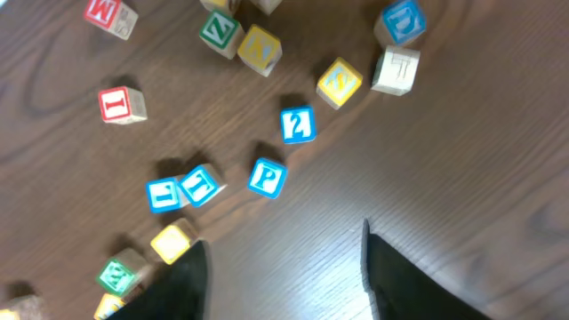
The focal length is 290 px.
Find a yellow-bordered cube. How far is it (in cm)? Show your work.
Location: (340, 80)
Edge pixels: (324, 99), (352, 67)
Size in the image = sqrt((352 - 324)^2 + (99 - 67)^2) = 43 px
Real size ≈ 3.7 cm
Depth = focal length * real size / size in the image = 290 * 3.7 / 43 = 25.0 cm
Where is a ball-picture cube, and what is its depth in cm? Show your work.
Location: (397, 62)
Edge pixels: (390, 93), (401, 48)
Size in the image = sqrt((401 - 390)^2 + (93 - 48)^2) = 46 px
Real size ≈ 4.1 cm
Depth = focal length * real size / size in the image = 290 * 4.1 / 46 = 25.8 cm
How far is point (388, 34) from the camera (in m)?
0.258
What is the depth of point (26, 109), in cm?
31.3
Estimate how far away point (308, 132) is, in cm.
26.2
